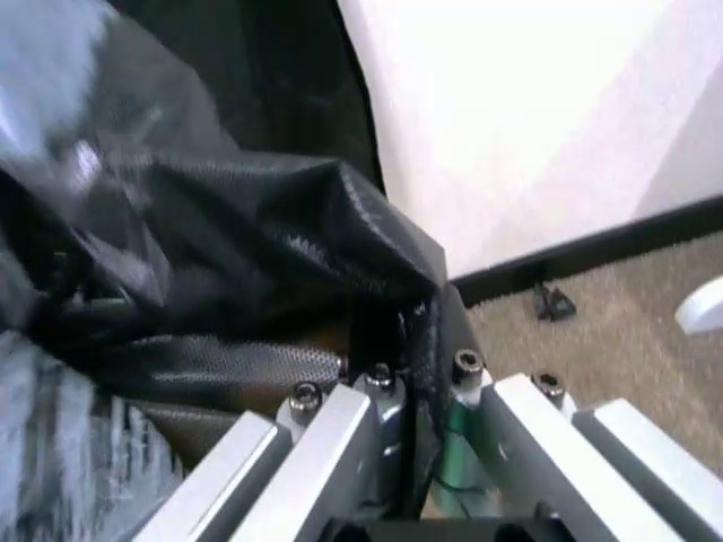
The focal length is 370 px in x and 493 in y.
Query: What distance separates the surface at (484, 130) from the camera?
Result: That's 0.432 m.
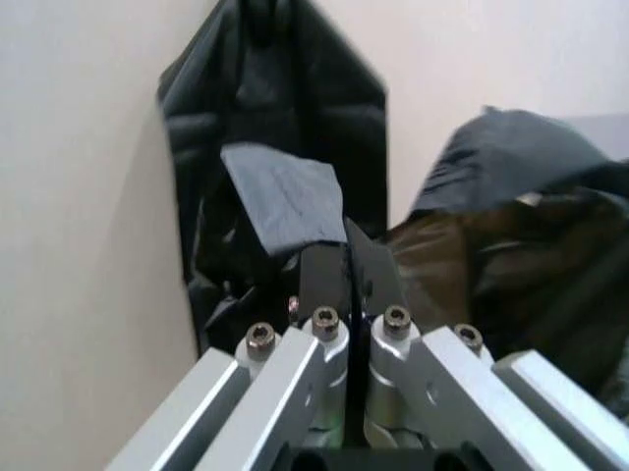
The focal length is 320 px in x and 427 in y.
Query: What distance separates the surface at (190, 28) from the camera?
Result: That's 0.352 m.
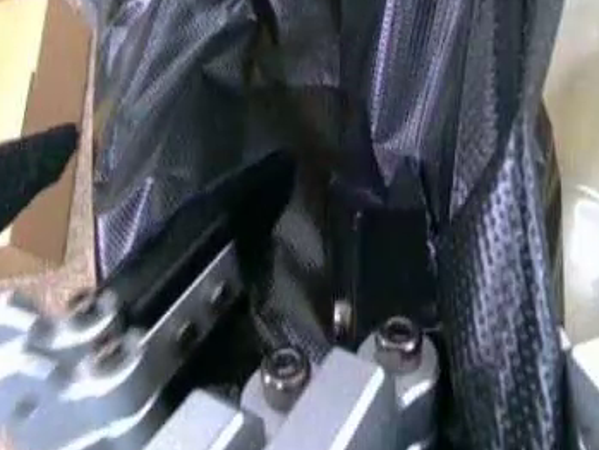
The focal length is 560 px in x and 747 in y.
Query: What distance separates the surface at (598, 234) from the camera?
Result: That's 0.358 m.
